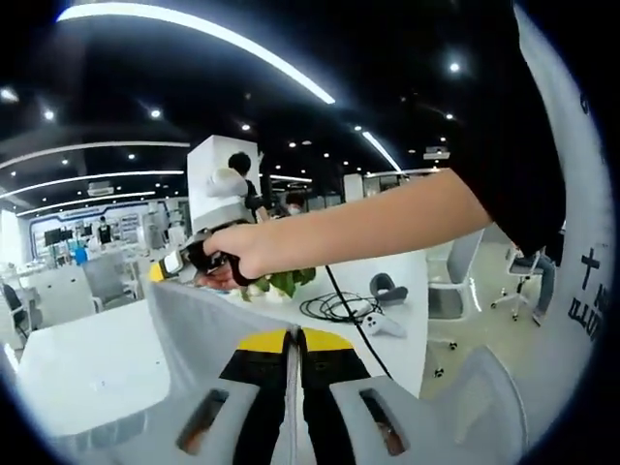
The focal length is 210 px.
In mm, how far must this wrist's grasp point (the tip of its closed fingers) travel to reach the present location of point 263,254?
82

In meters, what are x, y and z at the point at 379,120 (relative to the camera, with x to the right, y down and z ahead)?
(1.550, -2.340, 3.486)

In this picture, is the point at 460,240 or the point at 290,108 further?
the point at 290,108

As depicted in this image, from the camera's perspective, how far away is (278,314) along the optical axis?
0.706 metres

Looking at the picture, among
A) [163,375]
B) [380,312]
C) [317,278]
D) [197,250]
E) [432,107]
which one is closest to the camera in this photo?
[197,250]

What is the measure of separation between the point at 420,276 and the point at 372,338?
1.824ft

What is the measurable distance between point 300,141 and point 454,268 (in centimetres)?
406.9

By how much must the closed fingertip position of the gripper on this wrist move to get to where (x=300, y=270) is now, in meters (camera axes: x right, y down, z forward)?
(-0.005, 0.070, 0.582)

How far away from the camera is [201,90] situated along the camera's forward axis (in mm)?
2060

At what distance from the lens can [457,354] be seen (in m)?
1.064

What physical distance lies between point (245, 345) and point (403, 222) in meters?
0.145

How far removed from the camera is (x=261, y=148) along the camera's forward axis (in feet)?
13.978

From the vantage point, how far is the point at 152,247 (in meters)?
2.738

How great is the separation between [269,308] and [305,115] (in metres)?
3.497

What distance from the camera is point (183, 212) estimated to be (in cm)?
572.6

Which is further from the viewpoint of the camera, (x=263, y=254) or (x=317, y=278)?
(x=317, y=278)

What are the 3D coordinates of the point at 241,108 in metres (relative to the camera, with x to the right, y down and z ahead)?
(-0.986, -2.059, 2.739)

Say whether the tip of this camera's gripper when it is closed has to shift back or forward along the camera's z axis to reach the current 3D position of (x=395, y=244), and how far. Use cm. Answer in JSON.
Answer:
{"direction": "forward", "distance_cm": 3.8}

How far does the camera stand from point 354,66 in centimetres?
201.4

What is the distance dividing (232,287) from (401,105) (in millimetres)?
4126

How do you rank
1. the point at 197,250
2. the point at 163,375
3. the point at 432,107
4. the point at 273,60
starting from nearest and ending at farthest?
the point at 197,250 < the point at 163,375 < the point at 273,60 < the point at 432,107

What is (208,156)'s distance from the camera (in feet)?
10.437

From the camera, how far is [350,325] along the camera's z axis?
1.919 ft

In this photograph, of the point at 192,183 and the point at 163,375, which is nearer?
the point at 163,375

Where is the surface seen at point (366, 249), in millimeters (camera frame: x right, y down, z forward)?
(54, 12, 169)

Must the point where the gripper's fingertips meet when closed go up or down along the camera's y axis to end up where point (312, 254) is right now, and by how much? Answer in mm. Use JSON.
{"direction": "up", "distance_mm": 35}

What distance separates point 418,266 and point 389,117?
3618 mm
